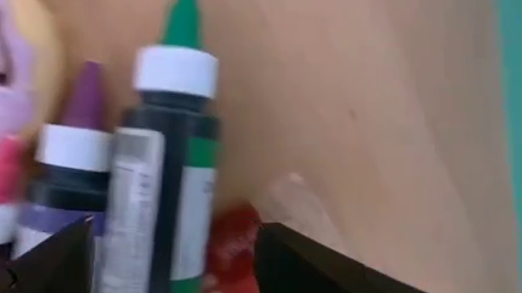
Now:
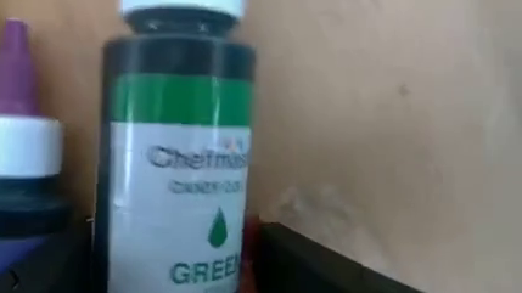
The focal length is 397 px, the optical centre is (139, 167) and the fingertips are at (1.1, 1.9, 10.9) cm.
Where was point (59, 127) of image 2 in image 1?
[111, 137]
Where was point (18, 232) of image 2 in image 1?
[77, 207]
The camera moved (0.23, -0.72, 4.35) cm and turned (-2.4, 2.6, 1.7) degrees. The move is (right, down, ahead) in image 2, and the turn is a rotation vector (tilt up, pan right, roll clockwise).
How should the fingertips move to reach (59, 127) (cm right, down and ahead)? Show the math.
Match in image 1: (111, 137)
Lens distortion: small
With the camera's turn undone = (111, 137) rotated by (2.4, -2.6, -1.7) degrees = (92, 121)
Shift in x = 92 − 59 = 33 px
Pixels from centre = 92 − 139 = -47 px
Depth = (focal length × move right − pixels from centre × move ahead) ÷ shift = (397 × 0.23 − (-47) × 4.35) ÷ 33 = (91.31 − (-204.45)) ÷ 33 = 295.76 ÷ 33 = 9.0 cm
Right of the camera = (x − centre x) × depth ÷ focal length = (59 − 139) × 9.0 ÷ 397 = -1.8 cm
Down from the camera = (y − centre y) × depth ÷ focal length = (127 − 167) × 9.0 ÷ 397 = -0.9 cm
From the fingertips = (right, down, depth) − fingertips = (-1.8, -0.9, 9.0) − (1.1, 1.9, 10.9) = (-2.9, -2.8, -1.9) cm
Would closing now pinch that exact spot? no
